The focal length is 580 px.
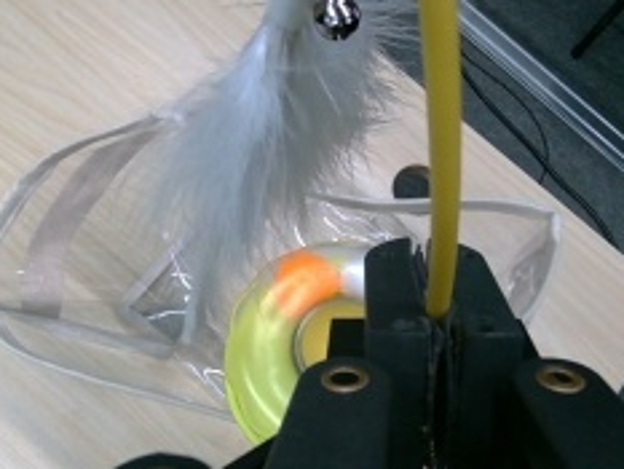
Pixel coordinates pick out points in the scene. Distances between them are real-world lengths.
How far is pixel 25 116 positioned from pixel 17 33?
7.9 cm

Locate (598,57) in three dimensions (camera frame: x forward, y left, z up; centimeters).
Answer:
(135.2, -69.3, 42.8)

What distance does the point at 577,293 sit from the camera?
0.511m

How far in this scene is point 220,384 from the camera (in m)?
0.466

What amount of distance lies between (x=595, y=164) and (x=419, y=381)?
53.57 inches

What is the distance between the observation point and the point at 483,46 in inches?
52.71

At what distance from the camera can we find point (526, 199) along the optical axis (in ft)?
1.764

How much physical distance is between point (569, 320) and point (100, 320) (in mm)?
399

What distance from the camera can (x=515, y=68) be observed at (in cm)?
132.8

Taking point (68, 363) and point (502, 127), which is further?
point (502, 127)

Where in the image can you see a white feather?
(258,132)

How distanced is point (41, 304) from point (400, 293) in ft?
1.121

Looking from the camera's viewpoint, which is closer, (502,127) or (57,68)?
(57,68)

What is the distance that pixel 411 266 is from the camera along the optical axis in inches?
4.54

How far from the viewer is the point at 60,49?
530 millimetres

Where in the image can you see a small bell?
(338,14)

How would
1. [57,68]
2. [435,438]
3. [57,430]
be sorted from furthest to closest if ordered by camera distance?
[57,68]
[57,430]
[435,438]

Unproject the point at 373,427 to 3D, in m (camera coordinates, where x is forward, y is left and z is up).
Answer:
(0.065, -0.007, -0.022)

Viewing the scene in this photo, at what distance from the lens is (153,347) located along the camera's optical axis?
466mm
